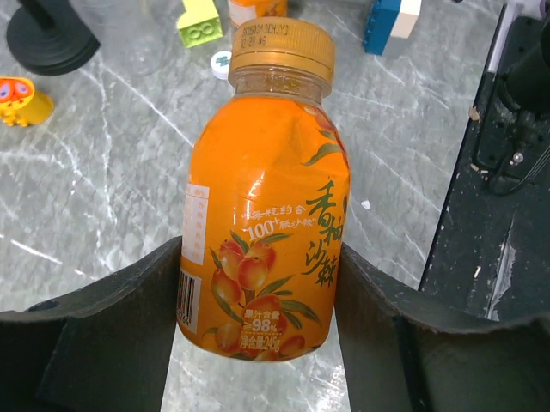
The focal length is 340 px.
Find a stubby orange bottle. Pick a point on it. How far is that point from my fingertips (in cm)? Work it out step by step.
Where the fingertips would meet: pixel (260, 248), depth ~ 14.9 cm
Stubby orange bottle: pixel (266, 195), depth ~ 10.5 cm
Ahead = object depth - fingertip depth = 10.5 - 14.9 = -4.4 cm
Right of the fingertips ~ 0.4 cm
Down from the fingertips ~ -2.2 cm
Total distance = sqrt(ahead**2 + right**2 + down**2) = sqrt((-4.4)**2 + 0.4**2 + (-2.2)**2) = 4.9 cm
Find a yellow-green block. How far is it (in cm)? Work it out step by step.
Location: (199, 25)
Edges: (177, 27), (217, 13)
Apparent span = sqrt((217 - 177)**2 + (27 - 13)**2) = 42 px
Actual span ~ 4.7 cm
Distance = focal length * actual span / apparent span = 340 * 4.7 / 42 = 38.0 cm
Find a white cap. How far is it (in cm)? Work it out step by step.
Location: (220, 60)
Edges: (217, 77), (222, 50)
Apparent span = sqrt((222 - 217)**2 + (77 - 50)**2) = 27 px
Actual span ~ 3.1 cm
Distance = focal length * actual span / apparent span = 340 * 3.1 / 27 = 39.0 cm
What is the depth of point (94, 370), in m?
0.07
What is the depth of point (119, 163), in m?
0.36
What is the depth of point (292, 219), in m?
0.11
